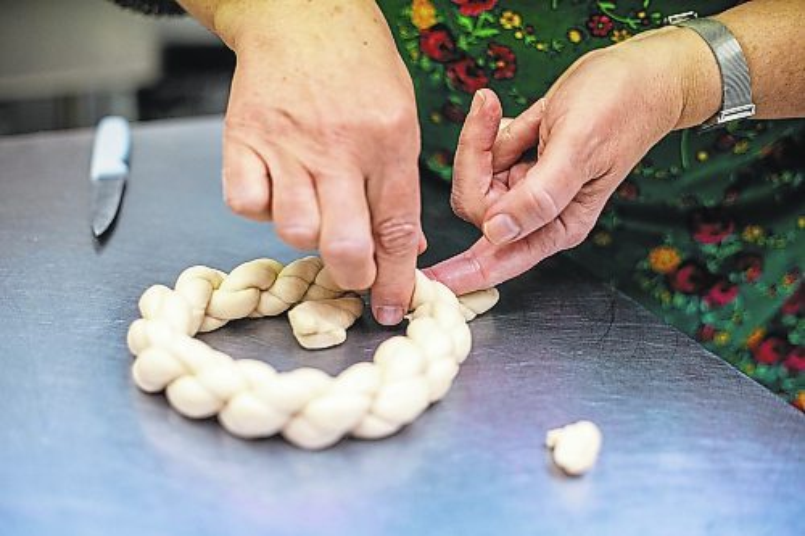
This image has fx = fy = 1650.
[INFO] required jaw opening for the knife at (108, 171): 2.4 centimeters
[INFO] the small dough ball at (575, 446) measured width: 2.5 centimeters
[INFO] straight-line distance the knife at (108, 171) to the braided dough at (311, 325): 28.1 centimeters
